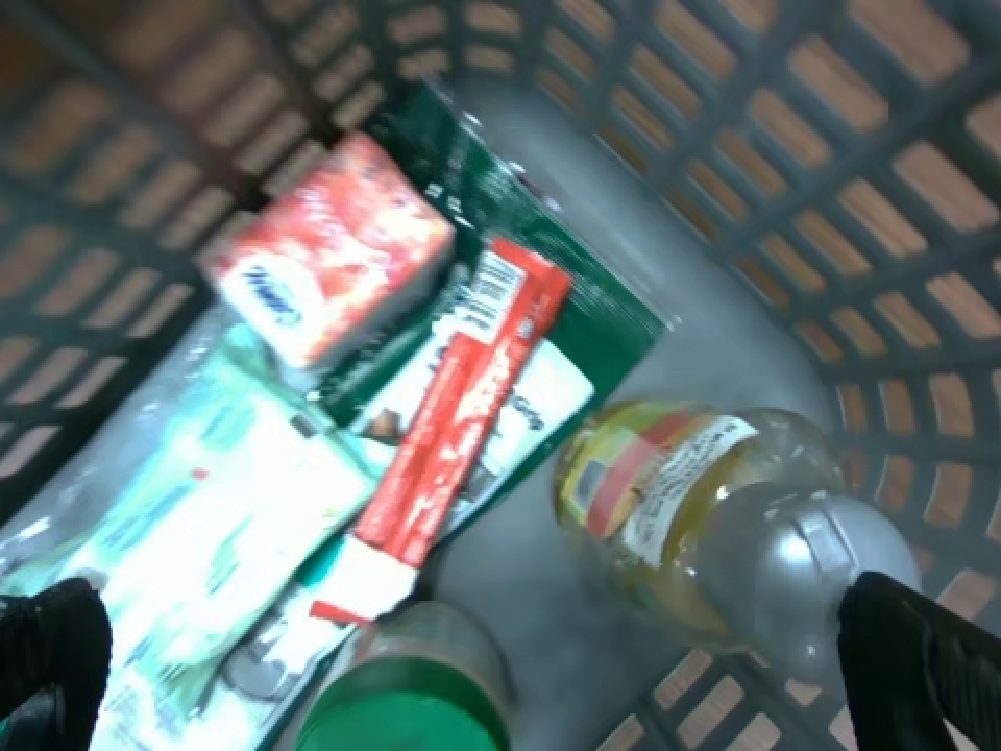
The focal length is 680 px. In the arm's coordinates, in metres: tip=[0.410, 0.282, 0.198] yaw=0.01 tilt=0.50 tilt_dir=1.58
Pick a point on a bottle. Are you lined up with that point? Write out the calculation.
Bottle: pixel (707, 566)
Spot straight below the gripper: (486, 484)
Gap right in the image ~ 0.045 m
Gap up in the image ~ -0.001 m
Image right, in the arm's axes = (cos(yaw), sin(yaw)) = (cos(0.01), sin(0.01)) = (1.000, 0.010)
Image up, in the arm's axes = (-sin(yaw), cos(yaw)) = (-0.010, 1.000)
Move = gap right * image right + gap up * image up = 0.045 * (1.000, 0.010) + (-0.001) * (-0.010, 1.000) = (0.045, -0.001) m
New position = tip + move = (0.410, 0.282) + (0.045, -0.001) = (0.455, 0.281) m
Distance to move = sqrt(0.045**2 + (-0.001)**2) = 0.045 m
Lined up (within 0.02 m)? 0.045 >= 0.02, so no
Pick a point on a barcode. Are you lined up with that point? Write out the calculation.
Barcode: pixel (499, 280)
Spot straight below the gripper: (486, 484)
Gap right in the image ~ 0.005 m
Gap up in the image ~ 0.076 m
Image right, in the arm's axes = (cos(yaw), sin(yaw)) = (cos(0.01), sin(0.01)) = (1.000, 0.010)
Image up, in the arm's axes = (-sin(yaw), cos(yaw)) = (-0.010, 1.000)
Move = gap right * image right + gap up * image up = 0.005 * (1.000, 0.010) + 0.076 * (-0.010, 1.000) = (0.004, 0.076) m
New position = tip + move = (0.410, 0.282) + (0.004, 0.076) = (0.414, 0.358) m
Distance to move = sqrt(0.004**2 + 0.076**2) = 0.076 m
Lined up (within 0.02 m)? 0.076 >= 0.02, so no
